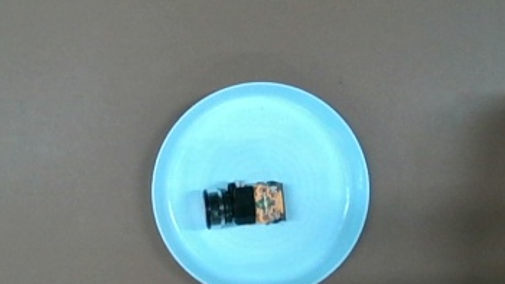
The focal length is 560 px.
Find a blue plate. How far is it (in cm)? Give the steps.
Location: (251, 131)
Edge pixels: (152, 191), (368, 191)
Span in pixels = 368 − 152 = 216 px
True span ≈ 18.7 cm
Depth = focal length × true span / span in pixels = 560 × 18.7 / 216 = 48.5 cm
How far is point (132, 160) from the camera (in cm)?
49.3
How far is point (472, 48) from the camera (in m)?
0.497
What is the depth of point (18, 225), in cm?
49.2
